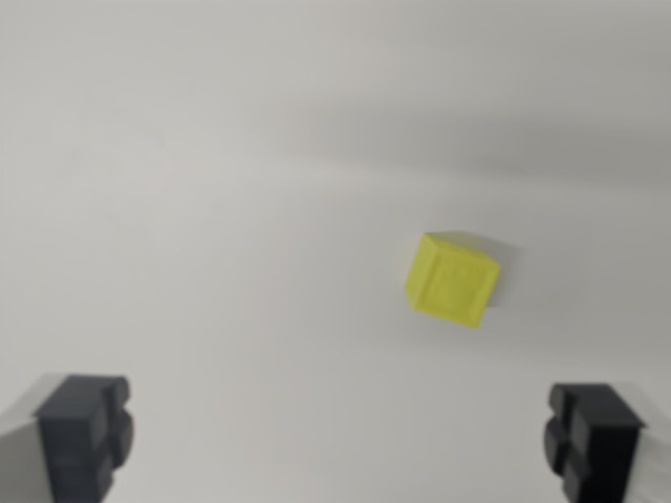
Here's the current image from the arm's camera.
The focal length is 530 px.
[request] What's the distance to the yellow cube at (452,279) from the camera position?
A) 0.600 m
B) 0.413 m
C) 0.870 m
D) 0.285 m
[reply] B) 0.413 m
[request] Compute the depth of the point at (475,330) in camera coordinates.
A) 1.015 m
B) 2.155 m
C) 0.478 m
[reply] C) 0.478 m
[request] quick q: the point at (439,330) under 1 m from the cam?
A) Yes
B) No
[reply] A) Yes
